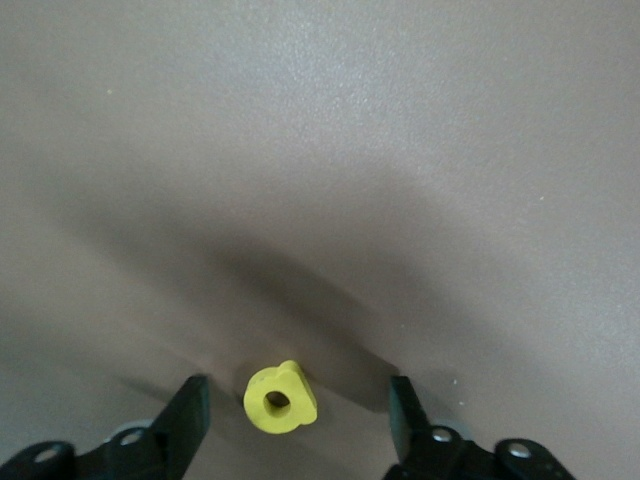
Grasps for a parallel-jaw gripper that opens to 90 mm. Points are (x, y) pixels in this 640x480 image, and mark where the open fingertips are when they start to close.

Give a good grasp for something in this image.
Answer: [[221, 382], [343, 404]]

